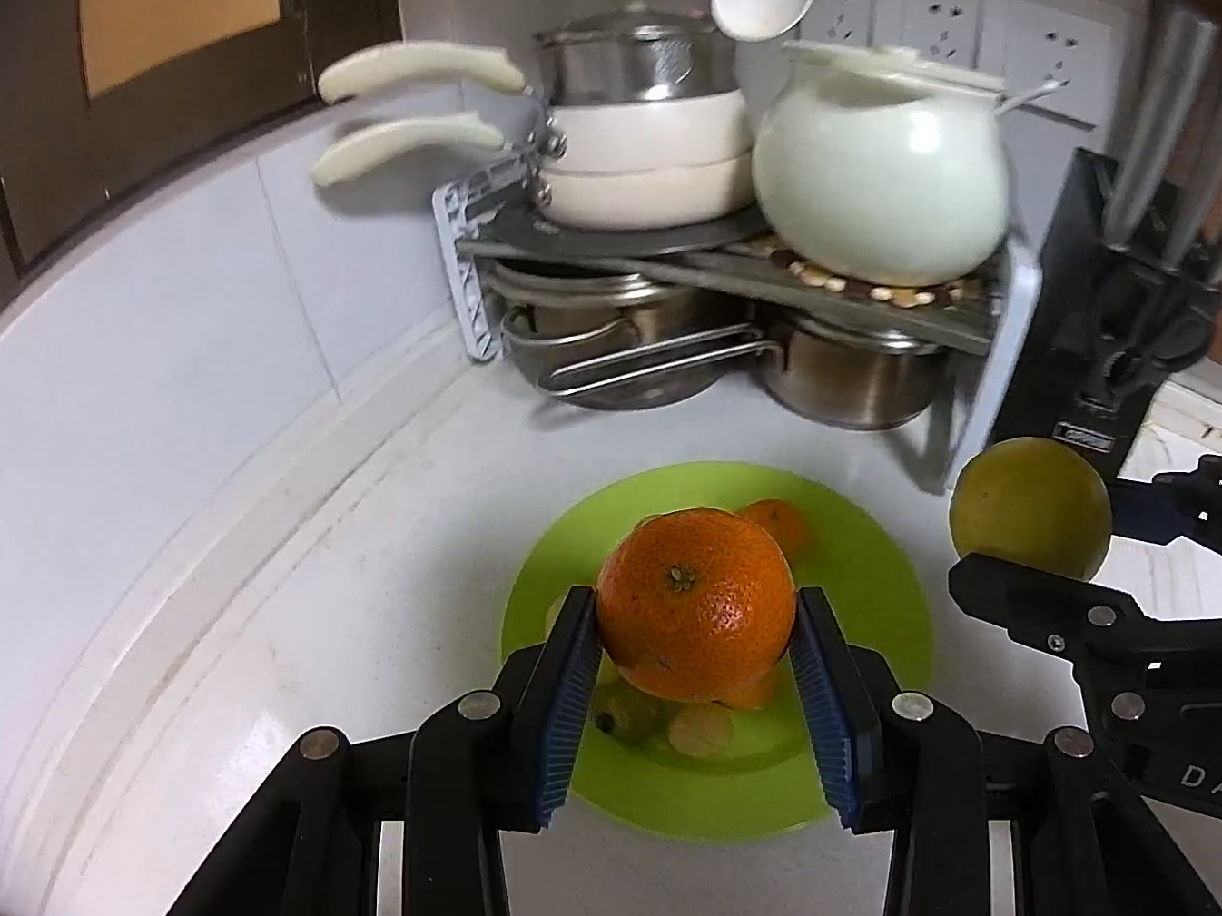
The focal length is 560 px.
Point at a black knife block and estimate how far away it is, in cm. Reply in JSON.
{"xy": [1091, 287], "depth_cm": 22.5}
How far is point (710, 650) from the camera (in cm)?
9.9
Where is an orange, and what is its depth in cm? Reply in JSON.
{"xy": [693, 595], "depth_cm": 10.1}
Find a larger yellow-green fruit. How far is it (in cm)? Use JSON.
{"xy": [1030, 504], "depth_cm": 12.3}
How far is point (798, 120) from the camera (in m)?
0.24
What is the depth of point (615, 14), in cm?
27.9
